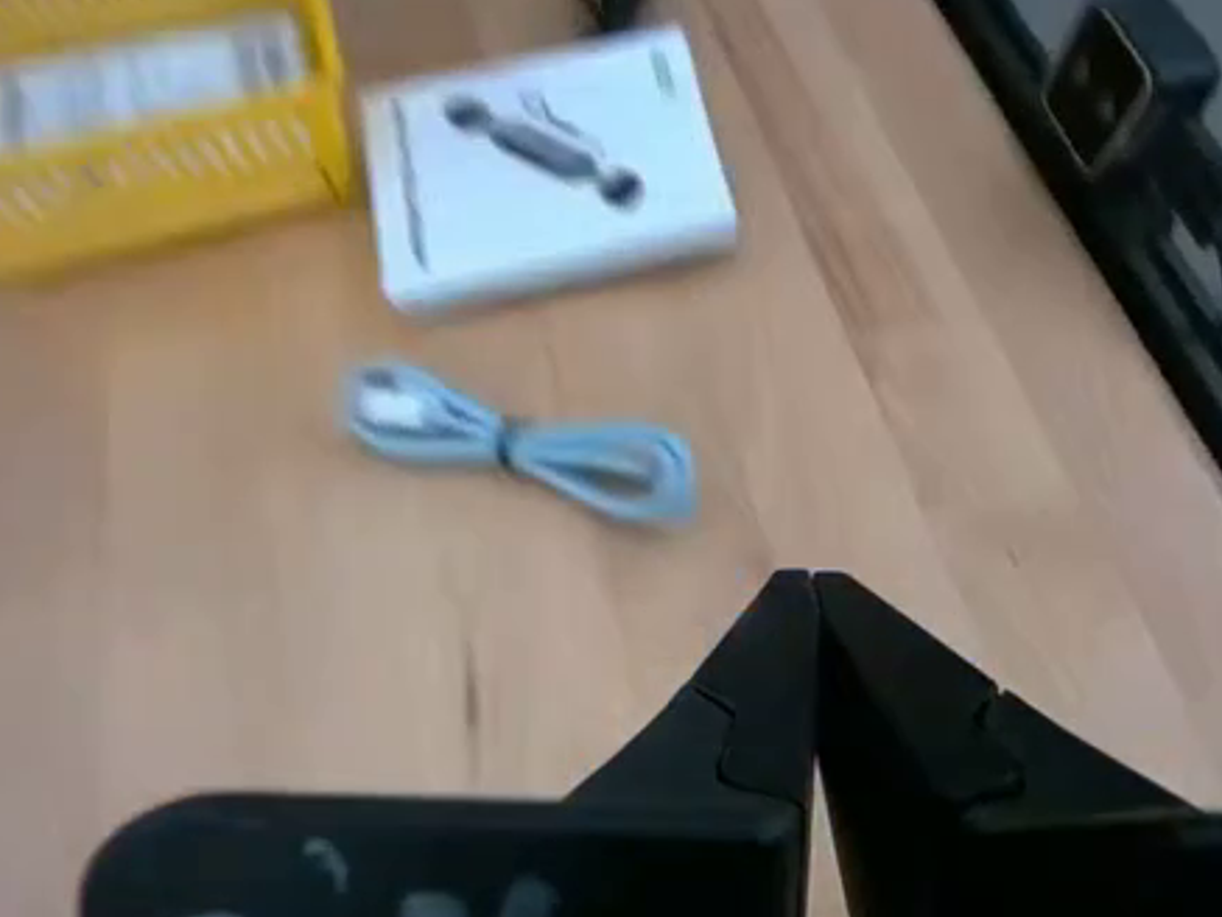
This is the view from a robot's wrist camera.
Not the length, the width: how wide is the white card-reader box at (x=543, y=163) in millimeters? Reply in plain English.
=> Just about 116 mm.
